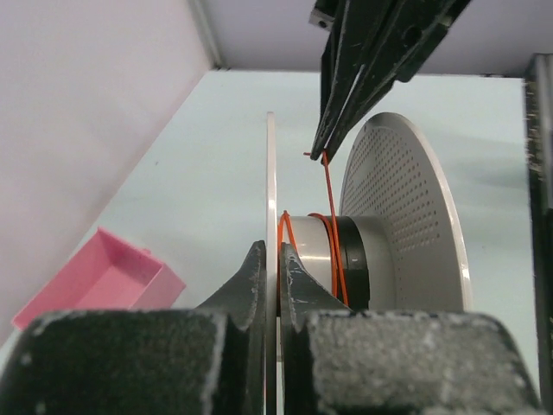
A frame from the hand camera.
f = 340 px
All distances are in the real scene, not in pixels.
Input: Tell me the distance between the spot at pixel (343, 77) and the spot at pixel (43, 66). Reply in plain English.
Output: The segment joining the spot at pixel (343, 77) and the spot at pixel (43, 66) has a length of 54.2 cm.
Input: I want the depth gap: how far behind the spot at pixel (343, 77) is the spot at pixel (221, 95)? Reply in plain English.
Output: Along the optical axis, the spot at pixel (221, 95) is offset behind the spot at pixel (343, 77) by 61.7 cm.
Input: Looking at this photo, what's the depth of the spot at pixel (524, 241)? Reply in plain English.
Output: The spot at pixel (524, 241) lies at roughly 45.0 cm from the camera.
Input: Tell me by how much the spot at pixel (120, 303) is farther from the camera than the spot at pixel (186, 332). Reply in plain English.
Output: The spot at pixel (120, 303) is farther from the camera than the spot at pixel (186, 332) by 48.1 cm.
